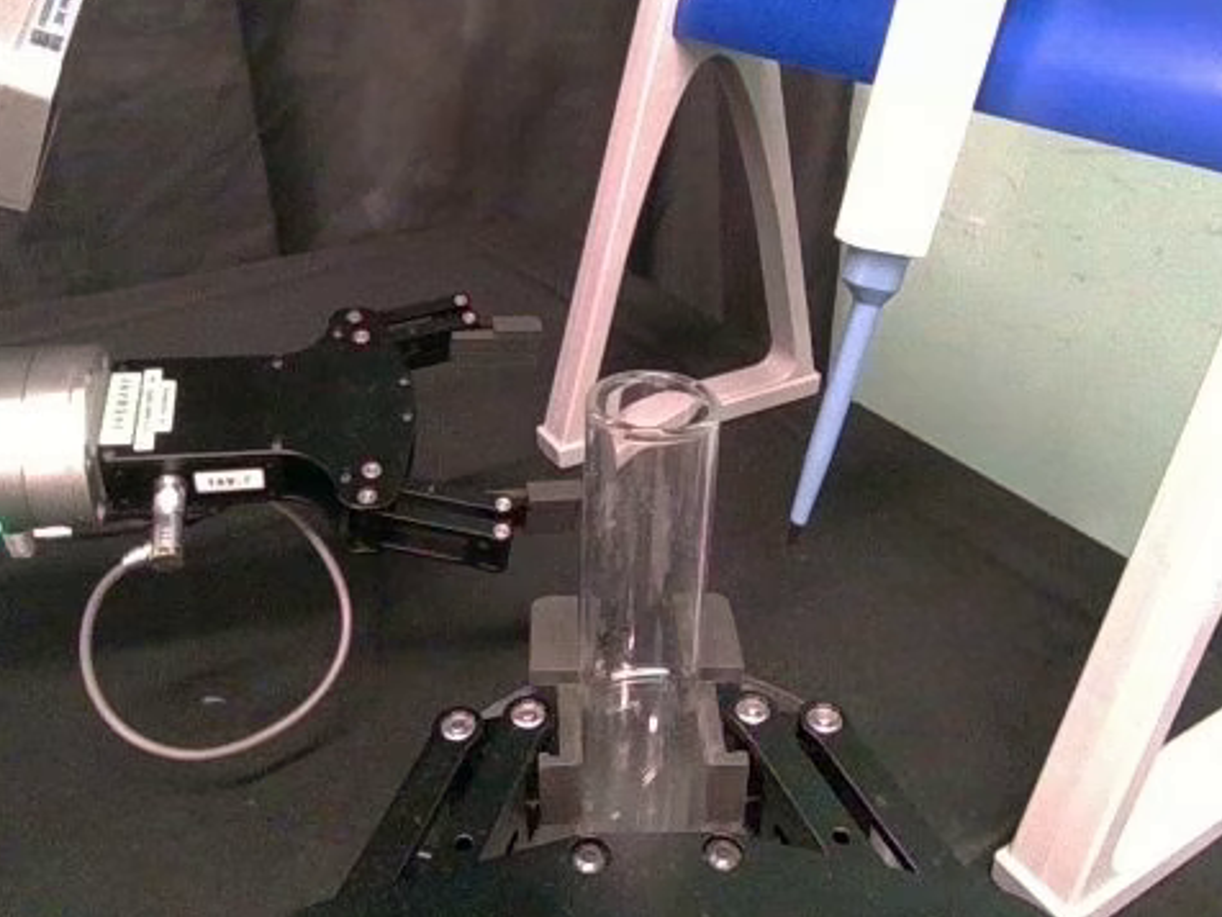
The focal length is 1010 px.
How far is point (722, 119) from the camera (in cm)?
84.3
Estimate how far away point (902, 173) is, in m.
0.30
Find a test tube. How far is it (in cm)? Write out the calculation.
Position in the image: (653, 432)
Opposite edges: (581, 599), (699, 604)
Size in the image = sqrt((699 - 581)**2 + (604 - 599)**2) = 118 px
True size ~ 1.6 cm
Depth = focal length * true size / size in the image = 1010 * 1.6 / 118 = 13.7 cm
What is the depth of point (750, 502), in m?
0.49
